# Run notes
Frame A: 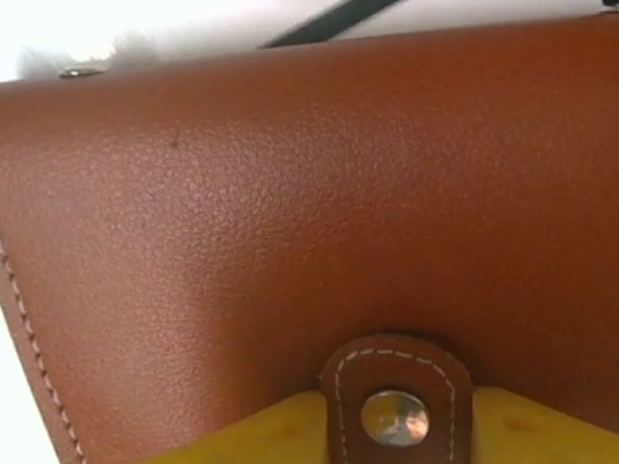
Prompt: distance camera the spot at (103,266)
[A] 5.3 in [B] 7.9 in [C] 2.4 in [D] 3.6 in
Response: D

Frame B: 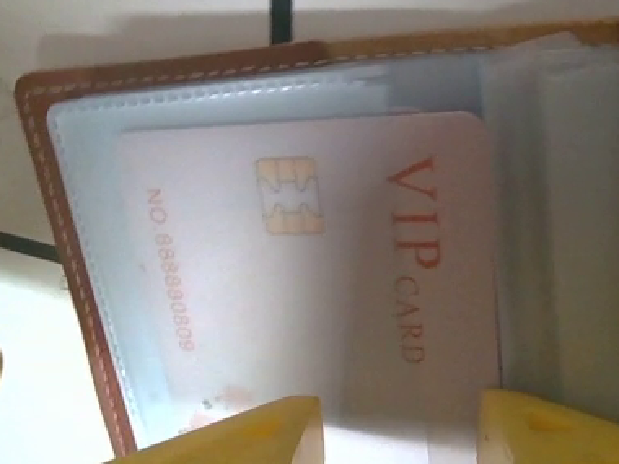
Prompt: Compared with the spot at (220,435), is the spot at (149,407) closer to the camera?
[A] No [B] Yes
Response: A

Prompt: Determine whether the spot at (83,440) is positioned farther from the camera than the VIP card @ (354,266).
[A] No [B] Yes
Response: B

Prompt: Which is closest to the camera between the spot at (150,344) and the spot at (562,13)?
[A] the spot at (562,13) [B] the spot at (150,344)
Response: A

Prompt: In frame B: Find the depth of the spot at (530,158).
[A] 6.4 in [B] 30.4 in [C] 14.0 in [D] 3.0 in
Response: D

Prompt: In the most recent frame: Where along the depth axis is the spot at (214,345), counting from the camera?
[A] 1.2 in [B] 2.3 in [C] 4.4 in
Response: C

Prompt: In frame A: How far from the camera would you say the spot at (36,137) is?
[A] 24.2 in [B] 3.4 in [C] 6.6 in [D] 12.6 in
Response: B

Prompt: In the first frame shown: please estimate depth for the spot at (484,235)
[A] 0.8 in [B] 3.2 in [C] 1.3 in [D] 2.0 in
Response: B

